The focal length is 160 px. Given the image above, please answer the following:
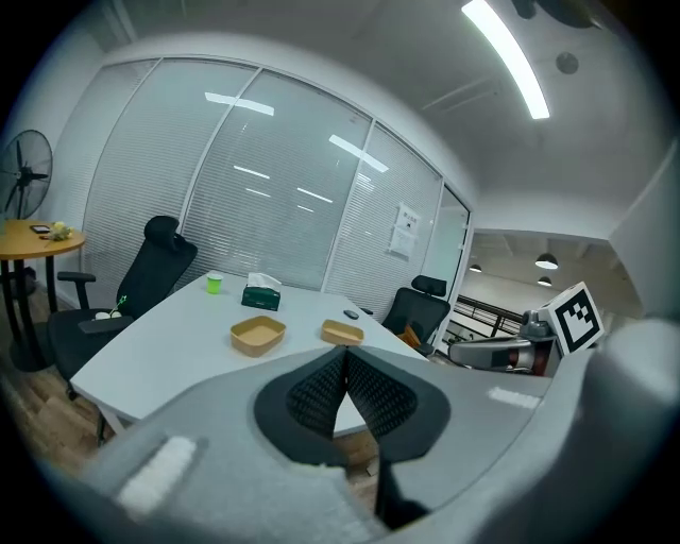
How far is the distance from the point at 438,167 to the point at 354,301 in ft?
5.943

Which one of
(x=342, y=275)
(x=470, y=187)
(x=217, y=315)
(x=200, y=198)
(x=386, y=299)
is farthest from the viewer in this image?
(x=470, y=187)

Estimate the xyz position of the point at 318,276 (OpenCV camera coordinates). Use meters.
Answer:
(-0.182, 0.054, 1.220)

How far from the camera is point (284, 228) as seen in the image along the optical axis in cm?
105.6

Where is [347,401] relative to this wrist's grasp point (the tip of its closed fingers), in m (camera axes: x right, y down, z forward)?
(0.006, 0.247, 0.197)

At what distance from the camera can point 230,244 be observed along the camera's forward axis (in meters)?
0.925

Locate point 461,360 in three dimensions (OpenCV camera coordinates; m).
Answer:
(0.147, 0.112, 0.155)

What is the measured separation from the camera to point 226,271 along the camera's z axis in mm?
939

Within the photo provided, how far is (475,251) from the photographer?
3.247 metres

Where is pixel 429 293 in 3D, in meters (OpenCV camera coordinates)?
(0.818, 0.224, 1.381)

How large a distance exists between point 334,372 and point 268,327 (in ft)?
1.639

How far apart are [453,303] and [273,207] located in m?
2.601

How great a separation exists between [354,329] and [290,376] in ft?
2.027

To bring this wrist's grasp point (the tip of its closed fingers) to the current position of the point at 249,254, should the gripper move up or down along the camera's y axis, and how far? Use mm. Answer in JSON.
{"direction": "up", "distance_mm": 156}

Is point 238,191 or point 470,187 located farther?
point 470,187

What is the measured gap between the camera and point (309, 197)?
108.2 centimetres

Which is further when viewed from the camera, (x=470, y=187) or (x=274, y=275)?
(x=470, y=187)

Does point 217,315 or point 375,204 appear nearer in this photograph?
point 217,315

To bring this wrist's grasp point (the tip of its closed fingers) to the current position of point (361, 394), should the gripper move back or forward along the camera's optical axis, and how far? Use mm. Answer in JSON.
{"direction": "back", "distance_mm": 27}

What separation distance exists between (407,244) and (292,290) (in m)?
1.173

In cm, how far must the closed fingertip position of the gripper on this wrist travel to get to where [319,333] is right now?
53.1

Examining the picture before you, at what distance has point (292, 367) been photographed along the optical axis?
0.241 ft

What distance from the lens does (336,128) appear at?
1.043m

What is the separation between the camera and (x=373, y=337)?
68.5cm

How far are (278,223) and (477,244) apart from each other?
13.881 ft

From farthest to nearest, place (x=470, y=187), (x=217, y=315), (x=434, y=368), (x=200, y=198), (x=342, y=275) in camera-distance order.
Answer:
(x=470, y=187) → (x=342, y=275) → (x=200, y=198) → (x=217, y=315) → (x=434, y=368)

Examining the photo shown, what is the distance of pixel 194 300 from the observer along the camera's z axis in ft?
1.582
